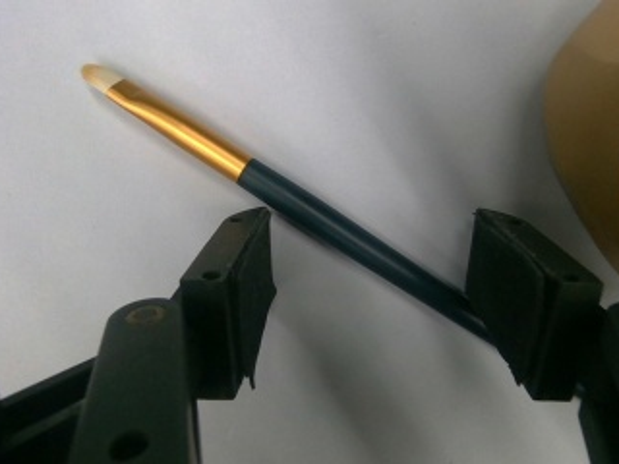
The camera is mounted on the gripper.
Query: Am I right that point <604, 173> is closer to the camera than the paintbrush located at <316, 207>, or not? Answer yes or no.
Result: Yes
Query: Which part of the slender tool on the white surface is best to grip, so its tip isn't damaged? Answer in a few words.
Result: The dark handle
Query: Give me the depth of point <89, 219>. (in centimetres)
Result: It's 10.9 cm away.
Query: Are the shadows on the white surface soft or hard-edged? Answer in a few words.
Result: Soft, blurry shadows
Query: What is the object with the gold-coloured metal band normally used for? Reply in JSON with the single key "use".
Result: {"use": "applying paint or makeup"}
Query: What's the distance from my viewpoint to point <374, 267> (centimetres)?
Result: It's 10.5 cm away.
